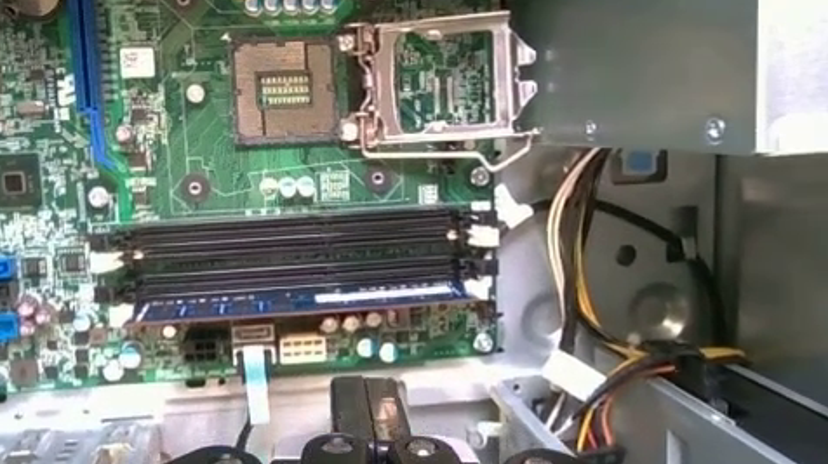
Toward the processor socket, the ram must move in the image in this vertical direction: up.
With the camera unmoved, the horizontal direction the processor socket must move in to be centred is right.
